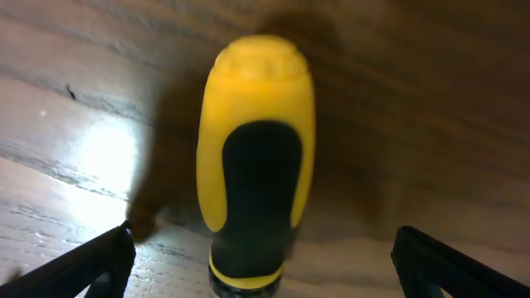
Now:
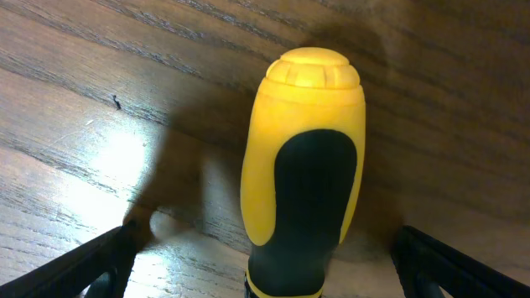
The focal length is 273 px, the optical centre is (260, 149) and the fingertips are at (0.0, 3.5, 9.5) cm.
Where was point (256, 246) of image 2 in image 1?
[214, 233]
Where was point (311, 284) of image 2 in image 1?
[268, 265]
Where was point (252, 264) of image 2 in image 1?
[213, 249]
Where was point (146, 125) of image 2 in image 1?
[103, 115]
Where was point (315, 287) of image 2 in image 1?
[273, 267]
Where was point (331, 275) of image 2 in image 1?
[296, 255]
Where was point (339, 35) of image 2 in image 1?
[292, 22]
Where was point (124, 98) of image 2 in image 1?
[78, 88]
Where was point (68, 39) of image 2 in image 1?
[11, 25]
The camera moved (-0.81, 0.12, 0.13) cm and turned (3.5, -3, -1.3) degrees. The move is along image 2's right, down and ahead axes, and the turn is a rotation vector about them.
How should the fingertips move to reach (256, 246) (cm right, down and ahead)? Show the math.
In image 1: (214, 233)
Lens distortion: small
With the camera's turn undone = (214, 233) rotated by (-3.5, 3, 1.3) degrees = (226, 250)
Shift in x = 226 − 256 = -30 px
Pixels from centre = 226 − 260 = -34 px
Depth = (focal length × move right − pixels from centre × move ahead) / shift = (273 × (-0.81) − (-34) × 0.13) / (-30) = (-221.13 − (-4.42)) / (-30) = -216.71 / (-30) = 7.2 cm
Right of the camera = (x − centre x) × depth / focal length = (256 − 260) × 7.2 / 273 = -0.1 cm
Down from the camera = (y − centre y) × depth / focal length = (246 − 149) × 7.2 / 273 = 2.6 cm
Offset = (right, down, depth) − fingertips = (-0.1, 2.6, 7.2) − (0.0, 3.5, 9.5) = (-0.1, -0.9, -2.3) cm
Would closing now pinch that exact spot? maybe
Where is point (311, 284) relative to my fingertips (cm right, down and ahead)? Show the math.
In image 1: (268, 265)
Lens distortion: small
With the camera's turn undone = (268, 265) rotated by (-3.5, 3, 1.3) degrees = (280, 286)
Shift in x = 280 − 311 = -31 px
Pixels from centre = 280 − 260 = 20 px
Depth = (focal length × move right − pixels from centre × move ahead) / shift = (273 × (-0.81) − 20 × 0.13) / (-31) = (-221.13 − 2.6) / (-31) = -223.73 / (-31) = 7.2 cm
Right of the camera = (x − centre x) × depth / focal length = (311 − 260) × 7.2 / 273 = 1.3 cm
Down from the camera = (y − centre y) × depth / focal length = (284 − 149) × 7.2 / 273 = 3.6 cm
Offset = (right, down, depth) − fingertips = (1.3, 3.6, 7.2) − (0.0, 3.5, 9.5) = (1.3, 0.1, -2.3) cm
Would closing now pinch that exact spot? yes
